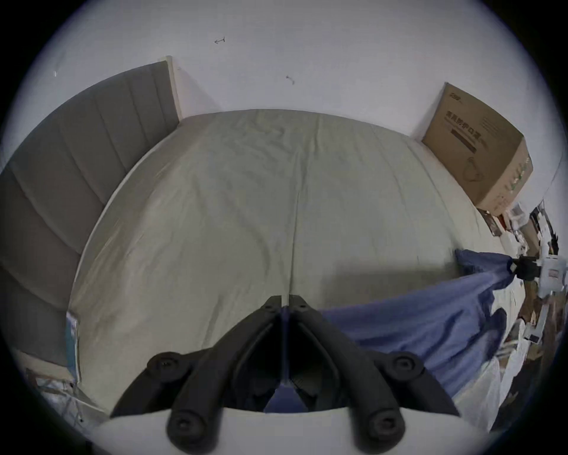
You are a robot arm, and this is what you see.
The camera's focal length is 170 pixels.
range the surface at (222,279) to the surface at (168,141)	615 mm.
distance camera to the surface at (197,275)	237 mm.
the surface at (168,141) range from camera	502 mm.
distance the surface at (289,176) to the surface at (411,207)	332 mm.
depth of the surface at (411,207)	362 mm.
estimated 3D distance, the surface at (204,234) to the surface at (368,136)	728 mm.
